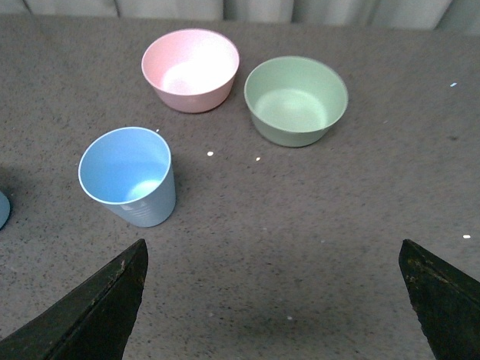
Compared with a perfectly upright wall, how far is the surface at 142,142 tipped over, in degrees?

11

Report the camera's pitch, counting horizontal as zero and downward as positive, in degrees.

60

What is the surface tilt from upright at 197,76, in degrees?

78

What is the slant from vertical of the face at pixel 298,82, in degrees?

22

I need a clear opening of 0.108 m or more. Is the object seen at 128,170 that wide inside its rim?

No.

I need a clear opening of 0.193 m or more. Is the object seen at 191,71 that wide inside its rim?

No.

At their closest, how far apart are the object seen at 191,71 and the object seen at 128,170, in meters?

0.085

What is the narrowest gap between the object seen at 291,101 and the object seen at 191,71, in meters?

0.015

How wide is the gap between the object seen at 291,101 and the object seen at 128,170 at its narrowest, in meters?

0.102

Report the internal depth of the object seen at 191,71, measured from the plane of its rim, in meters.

0.045

